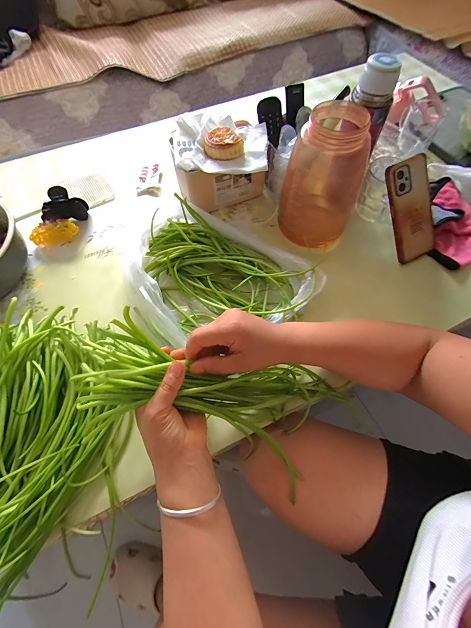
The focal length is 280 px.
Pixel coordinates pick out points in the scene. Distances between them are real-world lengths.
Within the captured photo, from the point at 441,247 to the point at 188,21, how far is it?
1.479 meters

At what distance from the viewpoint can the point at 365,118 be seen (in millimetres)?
383

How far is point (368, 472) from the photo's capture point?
0.354m

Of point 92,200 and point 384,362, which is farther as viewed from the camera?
point 92,200

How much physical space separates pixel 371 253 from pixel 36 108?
1.141 m

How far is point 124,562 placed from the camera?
0.661 m

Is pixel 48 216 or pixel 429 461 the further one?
pixel 48 216

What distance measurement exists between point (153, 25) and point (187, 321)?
1493mm

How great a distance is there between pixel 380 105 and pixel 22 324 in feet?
2.000

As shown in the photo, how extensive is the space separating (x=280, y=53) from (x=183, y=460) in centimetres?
150.8

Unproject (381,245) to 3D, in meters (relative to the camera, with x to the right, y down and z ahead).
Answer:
(0.274, -0.128, 0.529)

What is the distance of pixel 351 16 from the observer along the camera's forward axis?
124.1 cm

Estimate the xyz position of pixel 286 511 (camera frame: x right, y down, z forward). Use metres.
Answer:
(0.063, 0.247, 0.352)

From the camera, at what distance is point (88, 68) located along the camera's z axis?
3.167 ft

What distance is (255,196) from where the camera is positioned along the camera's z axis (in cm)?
57.5

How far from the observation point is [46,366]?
0.381m

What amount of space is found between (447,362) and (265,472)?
249 millimetres

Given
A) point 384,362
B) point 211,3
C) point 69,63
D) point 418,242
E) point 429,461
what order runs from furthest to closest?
point 211,3, point 69,63, point 418,242, point 429,461, point 384,362

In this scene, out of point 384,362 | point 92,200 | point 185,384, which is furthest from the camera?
point 92,200

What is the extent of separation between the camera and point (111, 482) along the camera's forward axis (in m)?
0.344

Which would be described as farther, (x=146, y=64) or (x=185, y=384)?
(x=146, y=64)

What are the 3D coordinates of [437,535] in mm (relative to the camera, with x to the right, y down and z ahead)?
(207, 227, 289)

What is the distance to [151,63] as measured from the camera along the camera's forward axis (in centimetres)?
104.5
